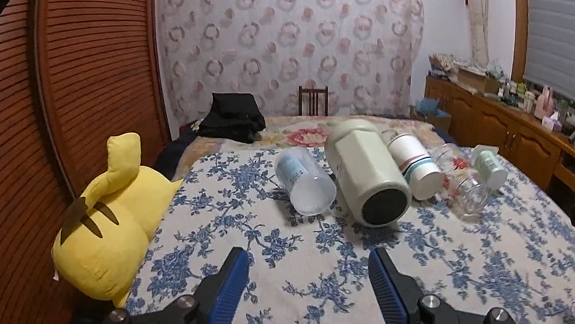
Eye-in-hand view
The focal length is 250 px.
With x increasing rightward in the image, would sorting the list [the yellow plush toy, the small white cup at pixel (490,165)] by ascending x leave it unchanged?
yes
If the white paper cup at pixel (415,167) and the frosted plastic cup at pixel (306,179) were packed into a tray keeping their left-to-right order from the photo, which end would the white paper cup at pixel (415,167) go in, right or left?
right
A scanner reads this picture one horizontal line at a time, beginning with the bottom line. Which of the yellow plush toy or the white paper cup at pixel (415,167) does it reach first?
the yellow plush toy
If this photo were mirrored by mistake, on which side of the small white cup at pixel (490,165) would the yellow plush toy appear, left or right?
right
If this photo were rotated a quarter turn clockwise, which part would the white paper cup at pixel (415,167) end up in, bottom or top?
bottom
